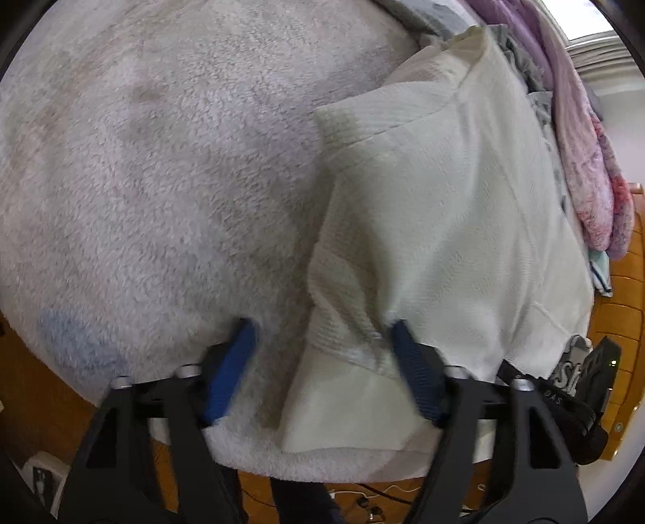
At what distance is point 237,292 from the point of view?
0.11 meters

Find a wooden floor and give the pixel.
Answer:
[621,331]

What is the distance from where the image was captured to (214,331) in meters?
0.10

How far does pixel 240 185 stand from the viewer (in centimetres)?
10.7

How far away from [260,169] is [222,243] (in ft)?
0.13

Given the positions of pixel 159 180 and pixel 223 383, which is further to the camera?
pixel 159 180

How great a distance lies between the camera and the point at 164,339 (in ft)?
0.30

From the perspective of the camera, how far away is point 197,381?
6.3 cm

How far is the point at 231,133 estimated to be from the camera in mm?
104

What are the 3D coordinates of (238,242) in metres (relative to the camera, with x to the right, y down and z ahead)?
(-0.038, -0.008, 0.107)

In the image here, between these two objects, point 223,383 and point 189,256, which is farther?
point 189,256

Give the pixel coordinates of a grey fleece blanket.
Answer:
(153,161)

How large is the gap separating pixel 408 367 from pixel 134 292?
4.92 inches

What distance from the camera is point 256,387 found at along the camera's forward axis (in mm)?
112

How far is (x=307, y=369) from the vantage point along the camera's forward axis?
118 mm

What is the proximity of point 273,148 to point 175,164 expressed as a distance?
4.9 cm

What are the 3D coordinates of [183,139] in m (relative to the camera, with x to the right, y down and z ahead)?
(-0.068, -0.058, 0.095)

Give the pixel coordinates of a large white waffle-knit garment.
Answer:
(452, 210)

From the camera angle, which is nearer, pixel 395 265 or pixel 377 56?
pixel 395 265
